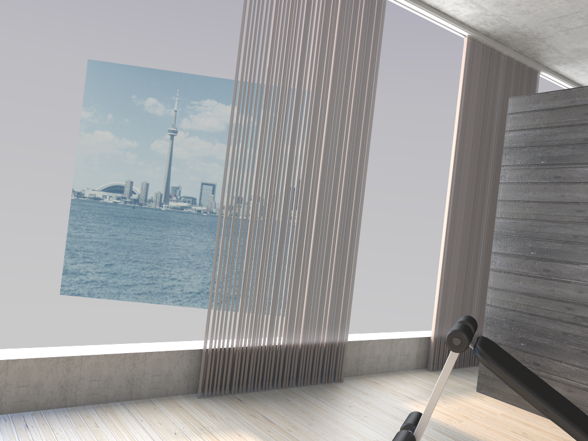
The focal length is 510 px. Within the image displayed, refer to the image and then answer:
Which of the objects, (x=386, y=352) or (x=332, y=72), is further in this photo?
(x=386, y=352)

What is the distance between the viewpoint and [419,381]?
377 centimetres

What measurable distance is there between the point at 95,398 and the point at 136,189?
3069 centimetres

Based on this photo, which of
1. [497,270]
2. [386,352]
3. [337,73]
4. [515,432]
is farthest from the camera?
[386,352]

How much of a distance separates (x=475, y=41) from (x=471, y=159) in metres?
0.96

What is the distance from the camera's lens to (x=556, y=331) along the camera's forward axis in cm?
326

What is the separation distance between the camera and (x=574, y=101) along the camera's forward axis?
331 cm

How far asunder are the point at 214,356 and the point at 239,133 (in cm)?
130

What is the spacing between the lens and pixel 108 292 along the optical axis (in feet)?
104

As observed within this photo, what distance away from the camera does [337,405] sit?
3060 mm

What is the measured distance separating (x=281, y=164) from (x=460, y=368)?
97.8 inches

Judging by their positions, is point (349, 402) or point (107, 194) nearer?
point (349, 402)

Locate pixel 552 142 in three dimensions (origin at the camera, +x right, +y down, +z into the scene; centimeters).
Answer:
(173, -52, 341)

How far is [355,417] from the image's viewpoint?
2.89 metres

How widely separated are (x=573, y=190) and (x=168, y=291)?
30797 millimetres

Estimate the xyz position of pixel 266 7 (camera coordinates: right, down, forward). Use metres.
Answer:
(-0.16, -1.26, 3.01)

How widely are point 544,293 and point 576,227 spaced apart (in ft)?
1.54

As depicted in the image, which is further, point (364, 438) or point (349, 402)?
point (349, 402)

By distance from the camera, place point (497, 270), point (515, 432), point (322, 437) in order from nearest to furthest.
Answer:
1. point (322, 437)
2. point (515, 432)
3. point (497, 270)

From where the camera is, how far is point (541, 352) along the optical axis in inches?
131

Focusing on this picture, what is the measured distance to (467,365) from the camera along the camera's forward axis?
437cm

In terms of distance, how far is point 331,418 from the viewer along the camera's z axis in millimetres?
2825

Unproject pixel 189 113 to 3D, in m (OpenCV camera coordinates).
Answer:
(-6.59, -6.74, 32.21)
